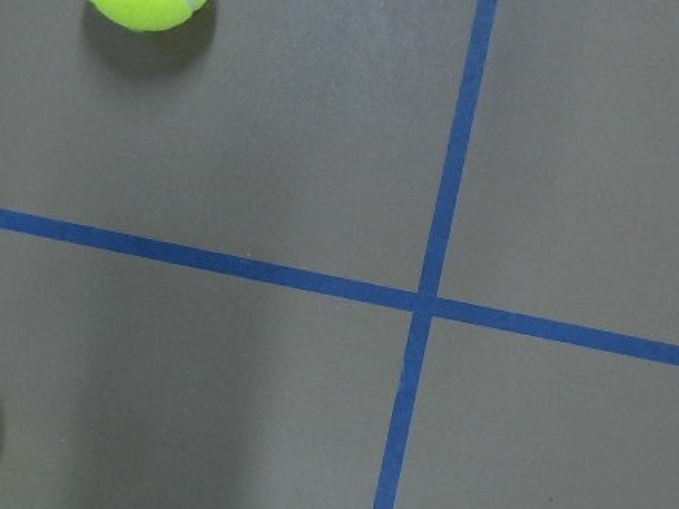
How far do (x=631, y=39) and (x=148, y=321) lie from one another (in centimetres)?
28.8

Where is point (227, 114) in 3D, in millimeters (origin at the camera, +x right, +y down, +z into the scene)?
(-58, -72, 368)

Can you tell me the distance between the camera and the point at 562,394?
1.201 ft

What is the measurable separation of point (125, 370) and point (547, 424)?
21.7 cm

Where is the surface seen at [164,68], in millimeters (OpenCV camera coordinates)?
(-91, -96, 368)

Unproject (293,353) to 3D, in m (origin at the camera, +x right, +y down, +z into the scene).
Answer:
(-0.023, 0.051, 0.362)

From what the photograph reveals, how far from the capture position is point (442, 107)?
0.373 meters

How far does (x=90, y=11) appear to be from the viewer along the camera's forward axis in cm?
36.9

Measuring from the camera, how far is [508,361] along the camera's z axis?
36.6 cm

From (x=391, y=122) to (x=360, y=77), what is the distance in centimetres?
2.8

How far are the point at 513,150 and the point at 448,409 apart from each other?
0.449ft

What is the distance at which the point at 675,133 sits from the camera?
0.376m

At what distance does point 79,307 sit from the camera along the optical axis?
358 millimetres

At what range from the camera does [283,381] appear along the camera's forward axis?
36.1 cm

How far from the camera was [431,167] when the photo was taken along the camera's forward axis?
0.371 metres

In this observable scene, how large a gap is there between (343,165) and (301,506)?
176mm

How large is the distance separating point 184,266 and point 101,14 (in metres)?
0.138

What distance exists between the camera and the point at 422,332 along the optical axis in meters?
0.365
